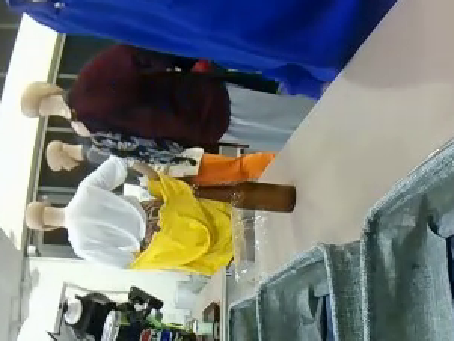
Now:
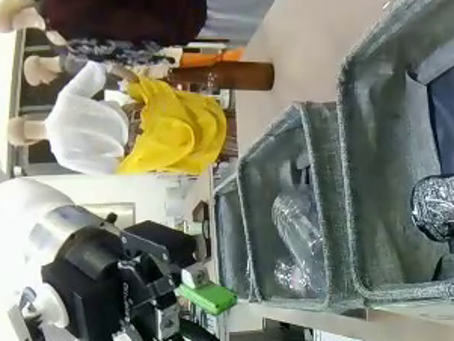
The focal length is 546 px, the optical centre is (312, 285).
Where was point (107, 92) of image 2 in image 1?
[127, 186]
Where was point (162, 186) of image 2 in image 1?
[173, 279]
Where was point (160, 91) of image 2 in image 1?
[179, 190]
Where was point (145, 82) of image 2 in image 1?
[165, 180]
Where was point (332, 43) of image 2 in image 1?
[355, 177]
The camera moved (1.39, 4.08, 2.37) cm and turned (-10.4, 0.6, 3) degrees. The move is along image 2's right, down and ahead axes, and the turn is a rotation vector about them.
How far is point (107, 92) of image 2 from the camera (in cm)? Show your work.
Match in image 1: (127, 186)
Lens distortion: too large to triangulate
Depth: about 254.5 cm
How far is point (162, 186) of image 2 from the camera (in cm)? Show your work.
Match in image 1: (173, 279)
Lens distortion: too large to triangulate
Depth: about 545.2 cm
